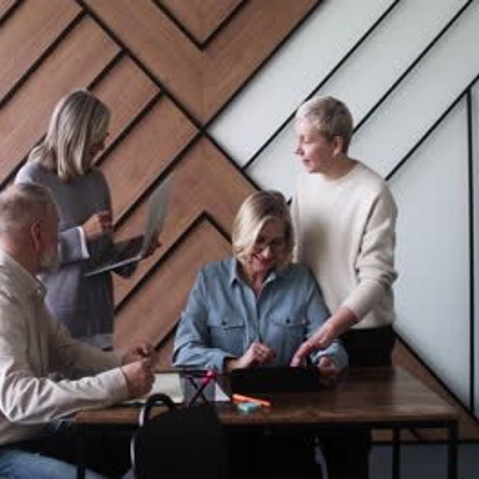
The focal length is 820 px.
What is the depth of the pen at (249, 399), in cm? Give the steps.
Edges: (232, 397), (271, 406)
Actual span across the view ≈ 9.3 cm
Span in the image = sqrt((271 - 232)^2 + (406 - 397)^2) = 40 px
Depth = focal length * actual span / span in the image = 820 * 9.3 / 40 = 190.7 cm
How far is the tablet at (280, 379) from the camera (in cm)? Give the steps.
Edges: (227, 382), (320, 377)
Actual span across the view ≈ 22.8 cm
Span in the image = sqrt((320 - 227)^2 + (382 - 377)^2) = 93 px
Depth = focal length * actual span / span in the image = 820 * 22.8 / 93 = 201.0 cm
